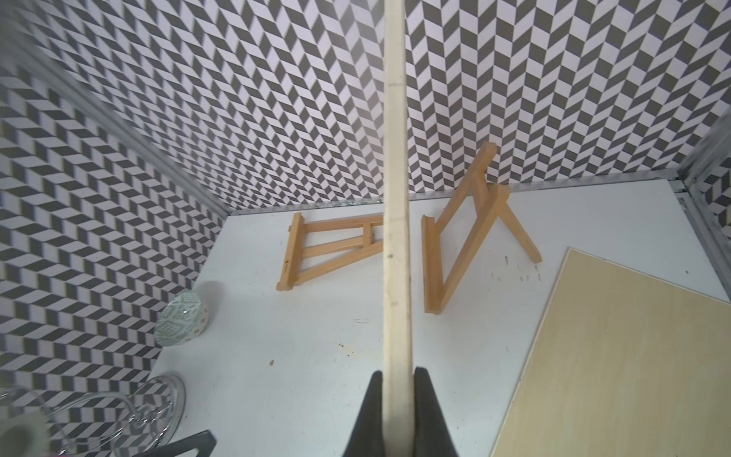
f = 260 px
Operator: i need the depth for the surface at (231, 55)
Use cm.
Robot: Roughly 42.9 cm from the viewpoint.
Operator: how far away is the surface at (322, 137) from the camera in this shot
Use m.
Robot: 0.548 m.
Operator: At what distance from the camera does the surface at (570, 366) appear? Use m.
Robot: Depth: 0.395 m.
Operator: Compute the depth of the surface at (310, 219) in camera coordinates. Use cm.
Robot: The surface at (310, 219) sits about 68.4 cm away.
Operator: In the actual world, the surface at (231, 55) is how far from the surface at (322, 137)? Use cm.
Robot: Roughly 19.5 cm in a straight line.
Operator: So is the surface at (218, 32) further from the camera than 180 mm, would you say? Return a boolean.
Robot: True
